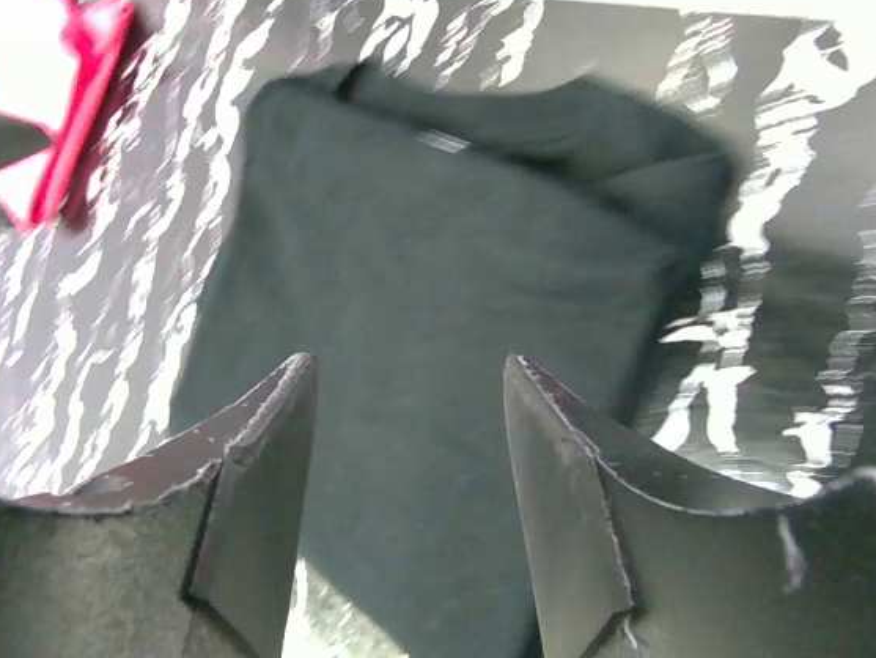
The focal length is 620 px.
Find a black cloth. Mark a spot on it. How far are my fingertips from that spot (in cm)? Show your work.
Where the fingertips would meet: at (409, 367), depth ≈ 14.9 cm
Black cloth: at (422, 236), depth ≈ 32.4 cm
Ahead = object depth - fingertip depth = 32.4 - 14.9 = 17.5 cm
Right of the fingertips ≈ 0.5 cm
Down from the fingertips ≈ -4.6 cm
Straight-line distance = sqrt(ahead^2 + right^2 + down^2) = sqrt(17.5^2 + 0.5^2 + (-4.6)^2) = 18.1 cm
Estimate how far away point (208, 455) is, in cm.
8.6
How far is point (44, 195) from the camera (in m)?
0.536
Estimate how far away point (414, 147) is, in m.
0.331
